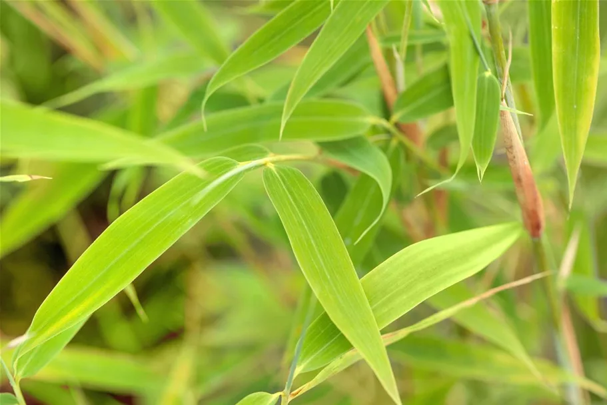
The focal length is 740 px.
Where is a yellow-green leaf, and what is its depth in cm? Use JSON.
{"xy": [412, 283], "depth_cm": 24.4}
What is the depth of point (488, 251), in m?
0.259
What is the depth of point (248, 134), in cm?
28.9
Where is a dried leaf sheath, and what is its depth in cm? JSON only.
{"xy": [522, 177], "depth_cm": 26.1}
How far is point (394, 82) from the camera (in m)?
0.304
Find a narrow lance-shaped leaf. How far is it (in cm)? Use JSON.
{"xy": [406, 332], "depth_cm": 26.0}
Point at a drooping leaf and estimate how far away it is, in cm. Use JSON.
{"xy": [130, 247], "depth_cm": 23.0}
